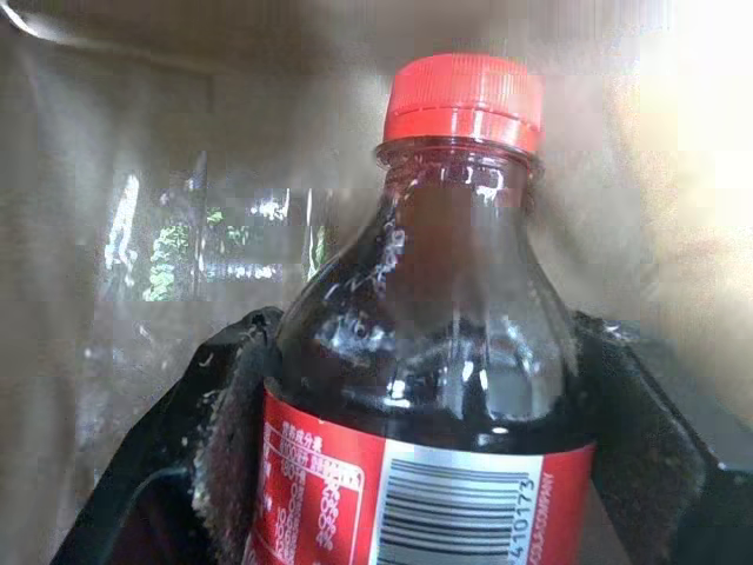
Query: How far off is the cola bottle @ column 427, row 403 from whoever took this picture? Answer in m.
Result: 0.061 m
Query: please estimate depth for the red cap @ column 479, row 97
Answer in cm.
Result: 7.3 cm
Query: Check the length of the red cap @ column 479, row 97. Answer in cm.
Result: 2.6 cm
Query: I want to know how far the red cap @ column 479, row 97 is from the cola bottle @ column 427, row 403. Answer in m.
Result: 0.048 m
